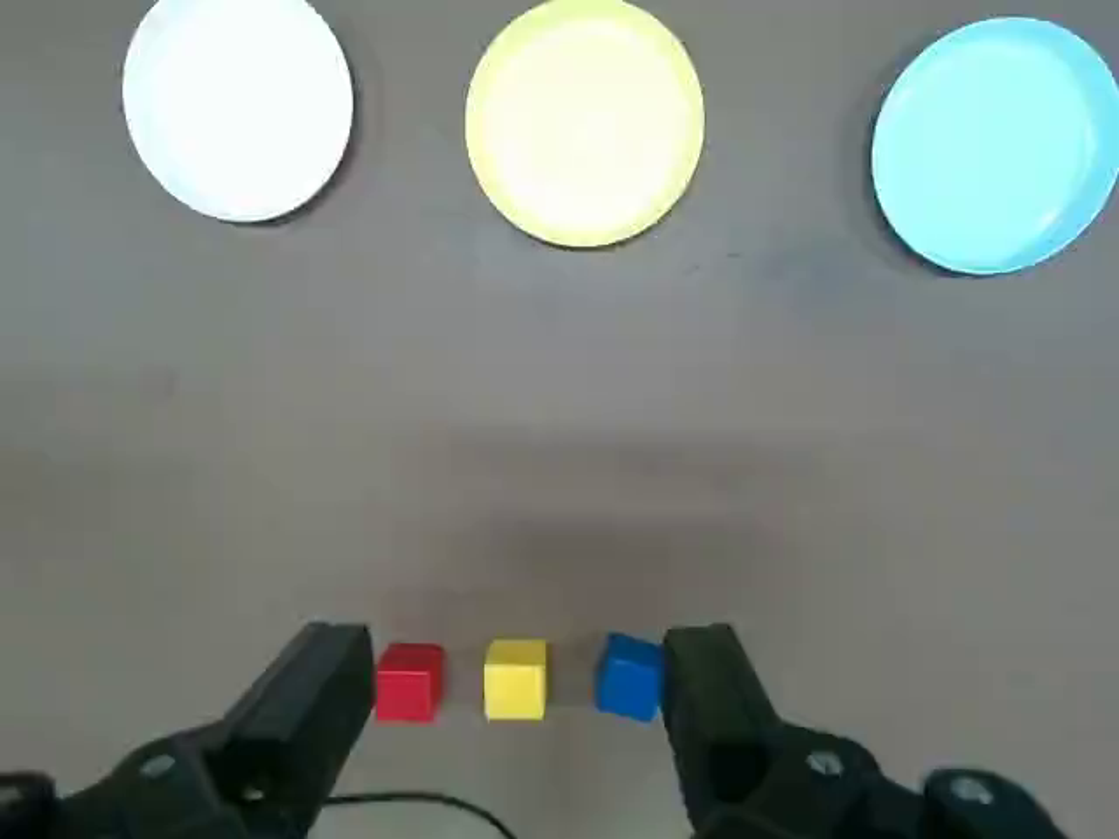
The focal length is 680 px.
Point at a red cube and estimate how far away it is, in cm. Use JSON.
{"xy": [410, 672], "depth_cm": 56.4}
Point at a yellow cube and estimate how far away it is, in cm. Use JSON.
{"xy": [514, 663], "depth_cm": 56.4}
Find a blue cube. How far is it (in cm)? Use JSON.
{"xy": [632, 668], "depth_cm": 55.6}
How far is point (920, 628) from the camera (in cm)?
59.0
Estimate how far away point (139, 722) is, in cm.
63.9
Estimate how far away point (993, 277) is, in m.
0.539
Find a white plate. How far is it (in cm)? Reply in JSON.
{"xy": [238, 88], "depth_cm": 53.7}
